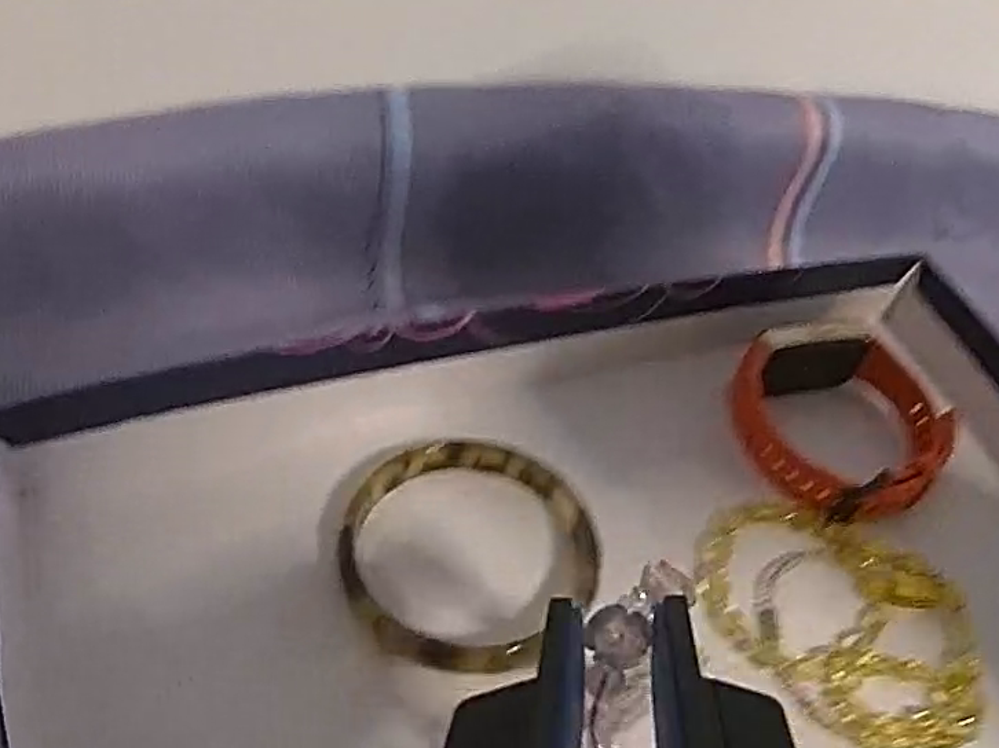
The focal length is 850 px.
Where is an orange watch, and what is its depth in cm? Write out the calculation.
Location: (808, 358)
Edge pixels: (755, 339), (917, 502)
Apparent size = sqrt((917 - 755)^2 + (502 - 339)^2) = 230 px
Real size: about 6.7 cm
Depth = focal length * real size / apparent size = 850 * 6.7 / 230 = 24.8 cm
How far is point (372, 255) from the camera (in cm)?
27.4
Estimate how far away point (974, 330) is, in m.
0.274
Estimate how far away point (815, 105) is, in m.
0.323
